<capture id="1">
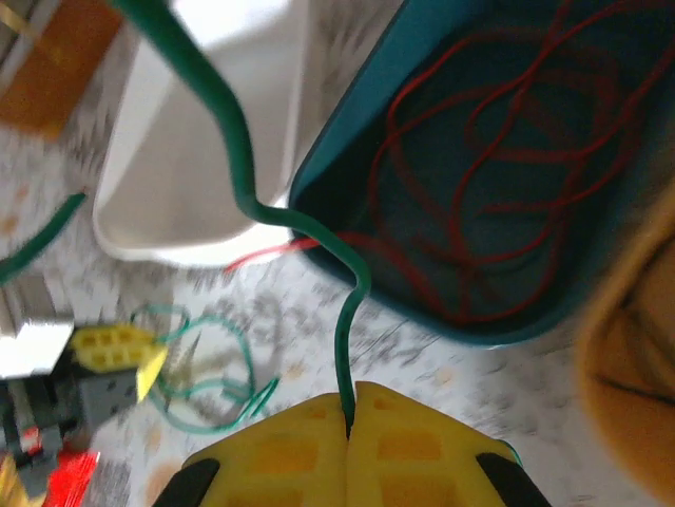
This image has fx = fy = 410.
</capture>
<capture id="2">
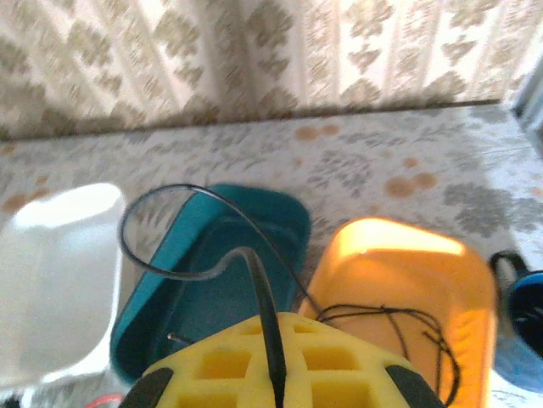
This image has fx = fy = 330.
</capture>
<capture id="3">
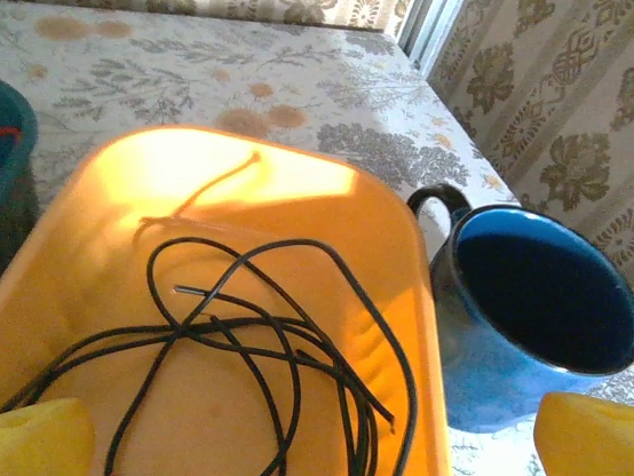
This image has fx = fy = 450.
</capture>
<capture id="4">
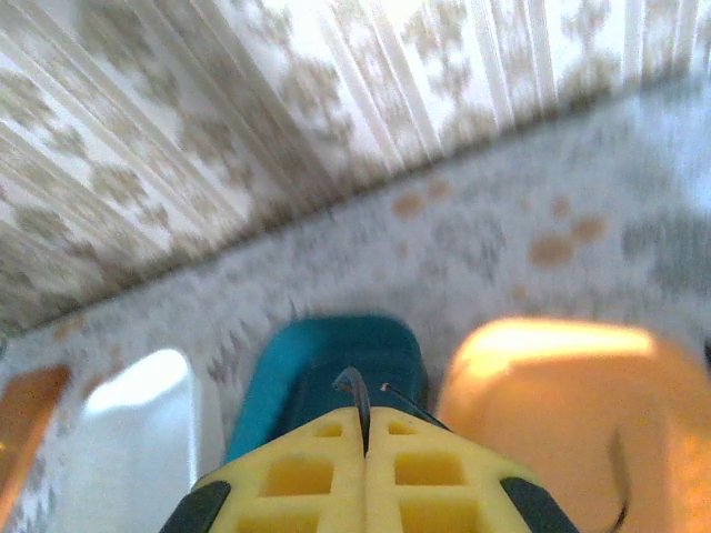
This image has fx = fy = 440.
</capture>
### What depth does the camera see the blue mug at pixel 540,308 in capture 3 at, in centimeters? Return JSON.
{"estimate_cm": 23.9}

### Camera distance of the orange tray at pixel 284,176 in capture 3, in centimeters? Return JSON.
{"estimate_cm": 24.2}

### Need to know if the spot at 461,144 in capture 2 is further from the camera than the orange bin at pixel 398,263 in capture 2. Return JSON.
{"estimate": true}

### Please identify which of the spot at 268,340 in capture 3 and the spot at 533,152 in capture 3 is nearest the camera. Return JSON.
{"estimate": "spot at 268,340 in capture 3"}

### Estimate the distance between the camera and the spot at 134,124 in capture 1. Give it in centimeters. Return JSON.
{"estimate_cm": 33.8}

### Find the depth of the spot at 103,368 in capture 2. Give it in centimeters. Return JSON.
{"estimate_cm": 35.7}

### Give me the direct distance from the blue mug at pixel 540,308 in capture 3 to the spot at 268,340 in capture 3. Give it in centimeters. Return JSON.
{"estimate_cm": 14.6}

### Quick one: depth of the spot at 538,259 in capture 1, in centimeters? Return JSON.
{"estimate_cm": 24.2}

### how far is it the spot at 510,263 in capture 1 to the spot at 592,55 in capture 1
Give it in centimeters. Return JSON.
{"estimate_cm": 14.9}

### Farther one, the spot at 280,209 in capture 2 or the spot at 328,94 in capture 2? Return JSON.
{"estimate": "spot at 328,94 in capture 2"}

